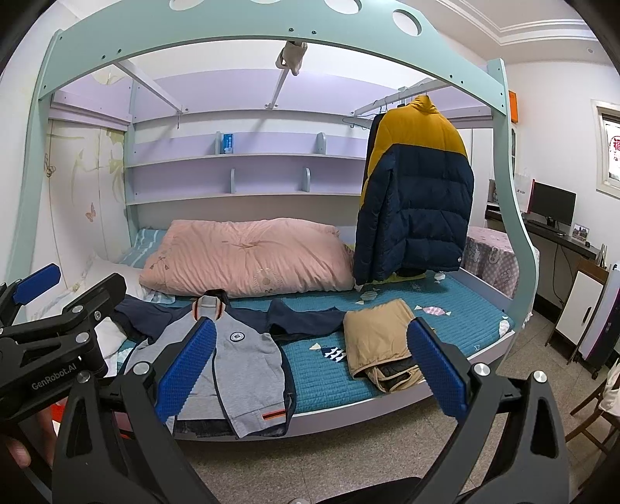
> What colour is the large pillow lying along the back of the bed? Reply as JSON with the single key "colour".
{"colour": "pink"}
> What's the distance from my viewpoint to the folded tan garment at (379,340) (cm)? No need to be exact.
63 cm.
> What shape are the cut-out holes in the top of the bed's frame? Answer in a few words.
Round or oval
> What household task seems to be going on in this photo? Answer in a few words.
Sorting or folding clothes
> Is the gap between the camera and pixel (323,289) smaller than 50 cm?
No.
